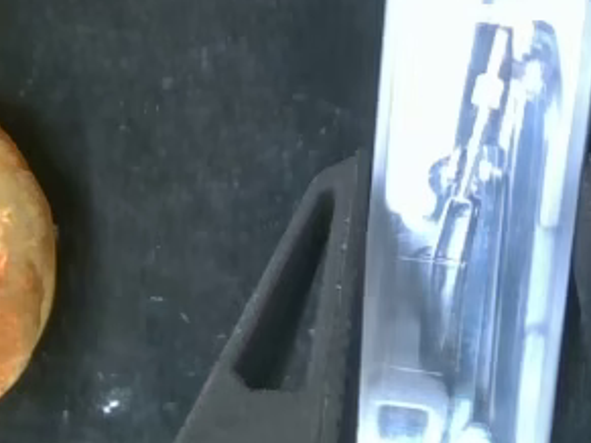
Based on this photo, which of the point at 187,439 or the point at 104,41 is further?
the point at 104,41

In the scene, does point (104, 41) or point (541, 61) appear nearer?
point (541, 61)

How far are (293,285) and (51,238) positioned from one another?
0.178ft

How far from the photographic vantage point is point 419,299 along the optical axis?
113mm

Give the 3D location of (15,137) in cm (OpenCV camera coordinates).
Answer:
(-5.1, -1.6, 13.4)

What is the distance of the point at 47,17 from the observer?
128 mm

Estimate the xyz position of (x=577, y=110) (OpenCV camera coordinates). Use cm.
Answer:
(4.7, -1.8, 10.3)

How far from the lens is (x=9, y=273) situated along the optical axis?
4.67 inches

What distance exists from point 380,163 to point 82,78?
2.26 inches

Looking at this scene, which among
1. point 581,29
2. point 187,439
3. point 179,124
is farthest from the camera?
point 179,124

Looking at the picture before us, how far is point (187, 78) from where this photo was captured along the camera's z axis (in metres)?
0.123

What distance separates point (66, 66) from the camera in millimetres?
129

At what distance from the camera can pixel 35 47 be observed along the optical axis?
13.0 centimetres

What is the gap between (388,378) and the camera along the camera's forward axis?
116 millimetres

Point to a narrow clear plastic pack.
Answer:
[484, 248]

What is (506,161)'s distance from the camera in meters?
0.106

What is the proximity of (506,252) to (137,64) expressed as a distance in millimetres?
74
